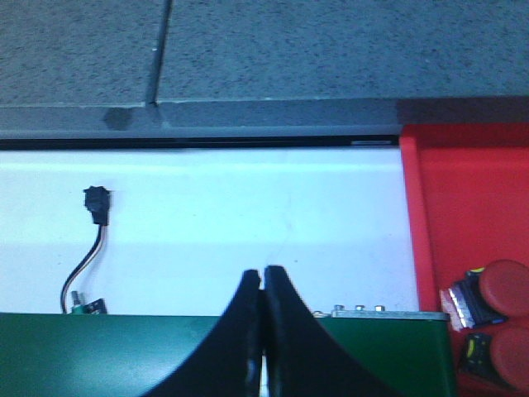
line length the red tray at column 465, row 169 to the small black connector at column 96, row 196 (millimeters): 356
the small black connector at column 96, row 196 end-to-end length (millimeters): 36
